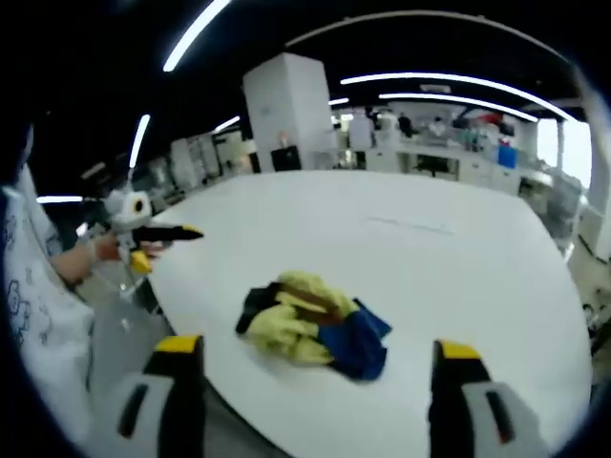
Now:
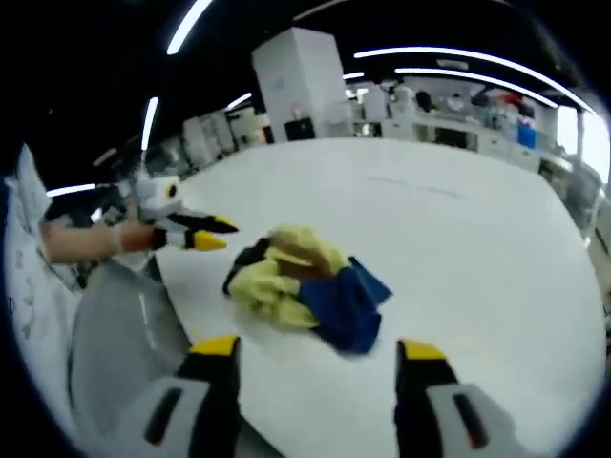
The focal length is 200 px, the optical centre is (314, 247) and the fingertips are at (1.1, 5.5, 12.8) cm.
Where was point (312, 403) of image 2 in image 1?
[335, 424]
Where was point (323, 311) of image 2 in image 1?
[338, 349]
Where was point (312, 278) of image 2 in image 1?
[327, 322]
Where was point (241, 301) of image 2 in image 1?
[258, 342]
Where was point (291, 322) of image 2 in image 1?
[308, 359]
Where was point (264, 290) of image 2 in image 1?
[285, 333]
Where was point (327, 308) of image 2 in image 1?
[341, 346]
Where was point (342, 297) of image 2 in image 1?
[354, 336]
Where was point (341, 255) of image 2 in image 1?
[347, 299]
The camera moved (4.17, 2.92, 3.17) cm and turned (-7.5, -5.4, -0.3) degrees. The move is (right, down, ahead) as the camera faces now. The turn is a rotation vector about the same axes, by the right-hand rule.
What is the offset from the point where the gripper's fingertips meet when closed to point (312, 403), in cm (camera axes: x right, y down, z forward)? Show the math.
Same point in image 1: (335, 424)
Lens distortion: too large to triangulate
Depth: about 15.5 cm
Right of the camera: about -0.2 cm
Down from the camera: about 15.6 cm
From the fingertips = (right, down, depth) - fingertips = (-0.2, 15.6, 15.5) - (1.1, 5.5, 12.8) = (-1.3, 10.1, 2.7) cm
Would closing now pinch that exact spot? no
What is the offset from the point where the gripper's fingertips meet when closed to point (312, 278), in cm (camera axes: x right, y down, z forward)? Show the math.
Same point in image 1: (327, 322)
Lens distortion: small
With the camera's turn undone = (327, 322) rotated by (7.5, 5.4, 0.3) degrees = (345, 294)
Parallax in x = 345 - 312 = 33 px
Pixels from centre = 345 - 314 = 31 px
Depth = (focal length * move right - pixels from centre * move ahead) / parallax = (200 * 4.17 - 31 * 3.17) / 33 = (834 - 98.27) / 33 = 735.73 / 33 = 22.3 cm
Right of the camera = (x - centre x) * depth / focal length = (312 - 314) * 22.3 / 200 = -0.2 cm
Down from the camera = (y - centre y) * depth / focal length = (278 - 247) * 22.3 / 200 = 3.5 cm
From the fingertips = (right, down, depth) - fingertips = (-0.2, 3.5, 22.3) - (1.1, 5.5, 12.8) = (-1.3, -2.0, 9.5) cm
Would closing now pinch that exact spot? no
